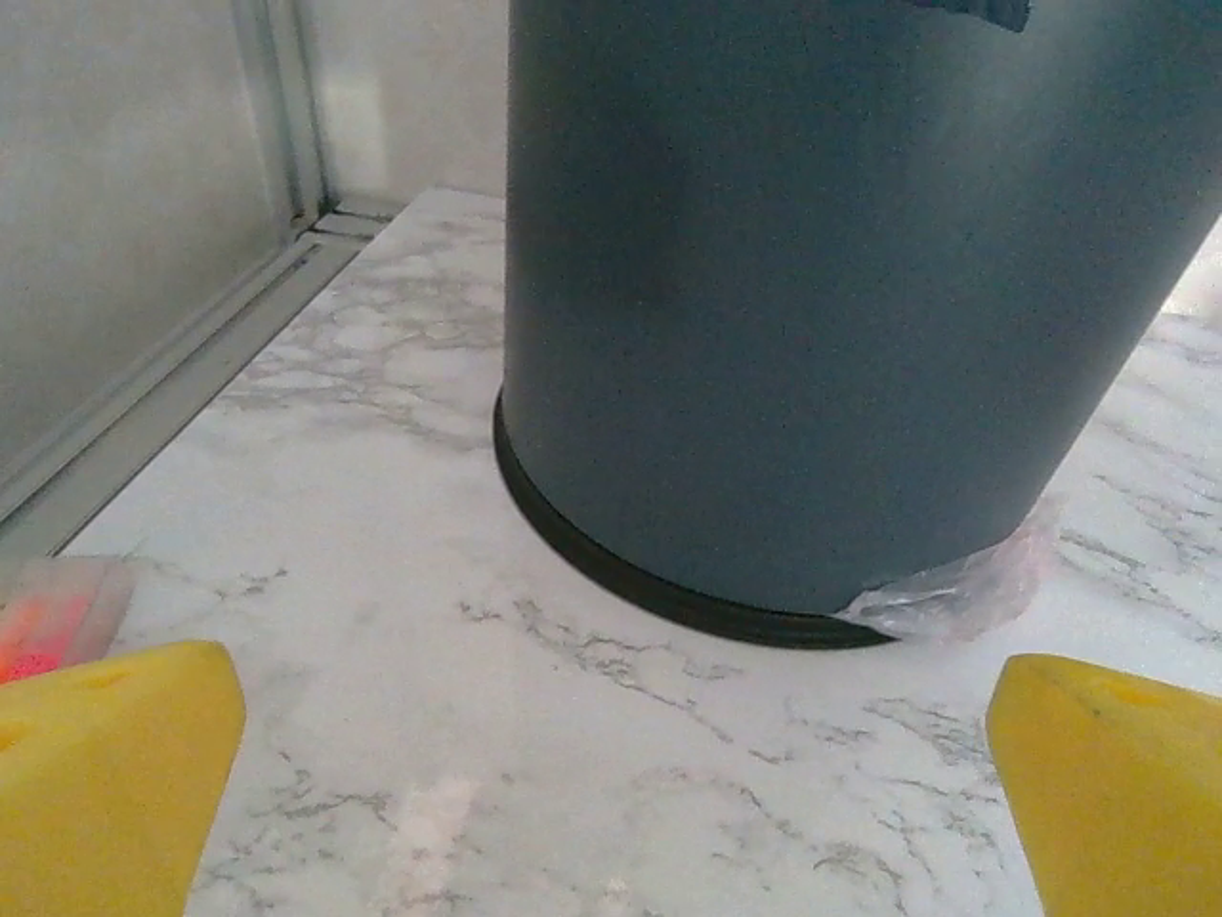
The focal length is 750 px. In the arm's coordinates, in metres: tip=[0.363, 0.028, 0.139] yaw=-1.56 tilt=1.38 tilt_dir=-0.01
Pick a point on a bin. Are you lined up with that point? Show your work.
Bin: pixel (841, 287)
Spot straight below the gripper: below the picture
Error right in the picture ≈ 0.050 m
Error up in the picture ≈ 0.100 m
Picture right, in the arm's axes = (cos(yaw), sin(yaw)) = (cos(-1.56), sin(-1.56)) = (0.011, -1.000)
Picture up, in the arm's axes = (-sin(yaw), cos(yaw)) = (1.000, 0.011)
Move = error right * picture right + error up * picture up = 0.050 * (0.011, -1.000) + 0.100 * (1.000, 0.011) = (0.101, -0.049) m
Target = tip + move = (0.363, 0.028) + (0.101, -0.049) = (0.464, -0.021) m
Distance to move = sqrt(0.101^2 + (-0.049)^2) = 0.112 m
Lined up (within 0.02 m)? 0.112 >= 0.02, so no
